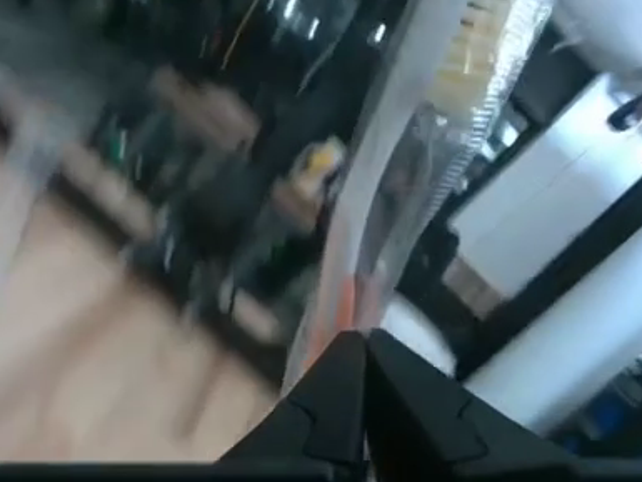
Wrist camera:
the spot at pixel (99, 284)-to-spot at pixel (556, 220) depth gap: 4.33 m
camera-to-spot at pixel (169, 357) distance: 0.59 m
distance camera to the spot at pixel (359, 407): 0.07 m
